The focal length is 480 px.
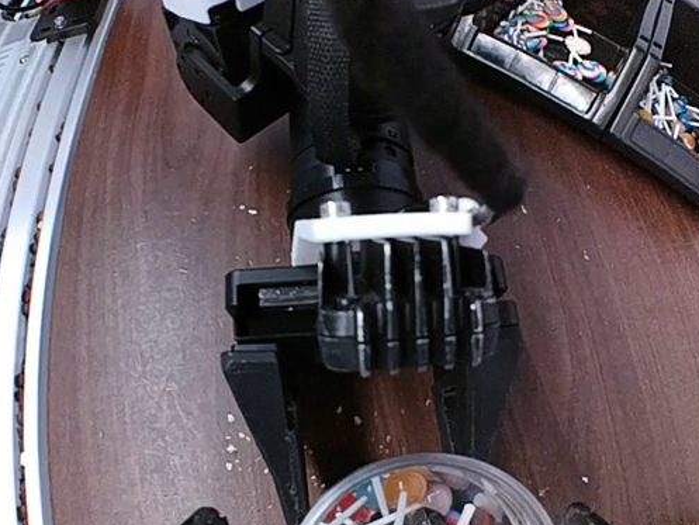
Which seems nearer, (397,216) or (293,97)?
(397,216)

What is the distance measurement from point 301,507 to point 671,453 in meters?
0.20

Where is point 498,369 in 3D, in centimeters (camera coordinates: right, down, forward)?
(5.2, 3.7, 15.8)

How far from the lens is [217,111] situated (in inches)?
8.92

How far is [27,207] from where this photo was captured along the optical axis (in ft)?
0.88

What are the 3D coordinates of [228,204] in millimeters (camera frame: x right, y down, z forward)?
(-70, -34, 271)

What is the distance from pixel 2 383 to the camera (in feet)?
0.71

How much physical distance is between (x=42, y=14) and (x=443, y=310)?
1.586 ft

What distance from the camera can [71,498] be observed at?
193mm

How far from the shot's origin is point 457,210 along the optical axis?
103mm

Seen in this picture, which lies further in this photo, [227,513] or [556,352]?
[556,352]

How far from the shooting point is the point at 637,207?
0.923ft

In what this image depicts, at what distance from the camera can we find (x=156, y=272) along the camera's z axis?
250mm

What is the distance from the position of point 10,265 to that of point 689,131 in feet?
1.64

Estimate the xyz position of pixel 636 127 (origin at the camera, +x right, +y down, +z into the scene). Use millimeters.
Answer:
(183, -89, 261)

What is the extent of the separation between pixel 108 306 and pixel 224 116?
0.393ft

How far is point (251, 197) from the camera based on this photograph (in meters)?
0.27

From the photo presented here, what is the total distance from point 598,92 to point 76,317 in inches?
13.62

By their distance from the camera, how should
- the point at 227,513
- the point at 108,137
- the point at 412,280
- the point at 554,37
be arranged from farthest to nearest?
the point at 554,37
the point at 108,137
the point at 227,513
the point at 412,280

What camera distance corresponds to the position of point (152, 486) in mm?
200

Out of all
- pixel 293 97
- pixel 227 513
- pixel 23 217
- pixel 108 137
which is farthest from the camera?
pixel 108 137

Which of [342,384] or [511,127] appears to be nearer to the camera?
[342,384]

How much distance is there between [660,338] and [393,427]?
0.555 ft
